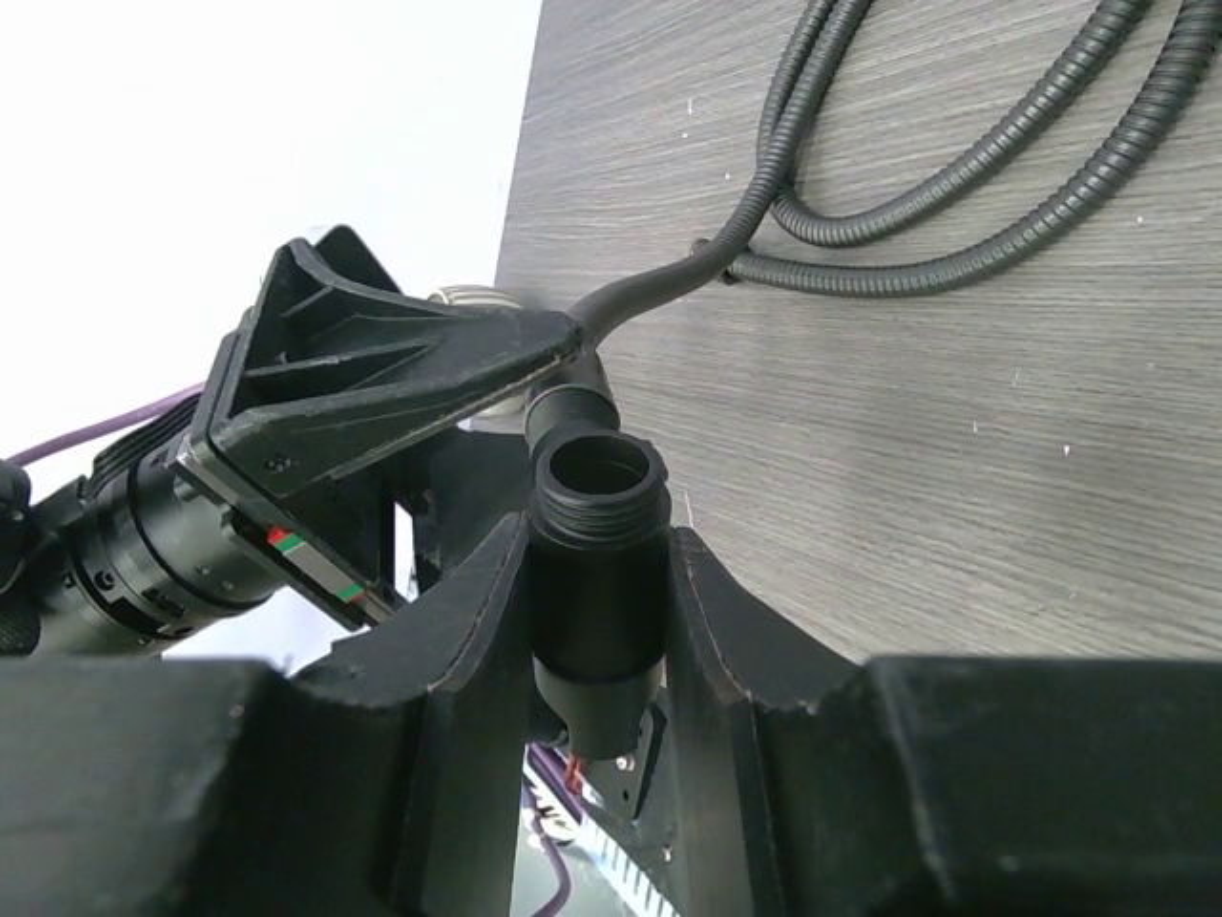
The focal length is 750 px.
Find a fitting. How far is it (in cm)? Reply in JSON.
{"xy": [596, 574], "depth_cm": 11.7}
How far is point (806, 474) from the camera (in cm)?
34.7
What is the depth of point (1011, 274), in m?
0.275
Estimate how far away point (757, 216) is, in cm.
36.1
